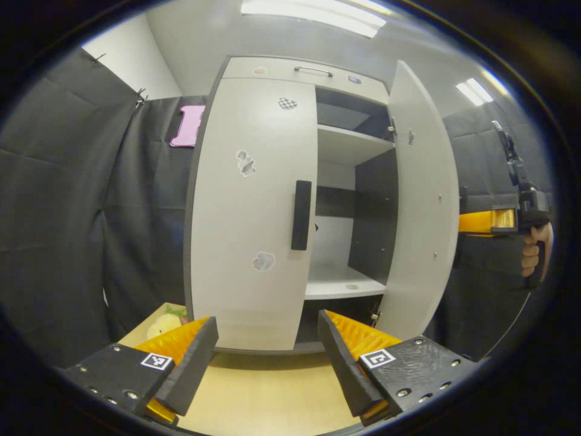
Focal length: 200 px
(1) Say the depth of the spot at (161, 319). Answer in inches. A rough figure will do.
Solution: Its depth is about 16 in.
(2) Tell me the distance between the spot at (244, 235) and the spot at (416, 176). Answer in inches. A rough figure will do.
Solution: It comes to 17 in.
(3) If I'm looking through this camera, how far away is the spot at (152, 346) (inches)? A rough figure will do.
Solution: I'd say 3 in.
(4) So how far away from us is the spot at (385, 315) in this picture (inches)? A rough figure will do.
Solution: Around 17 in.
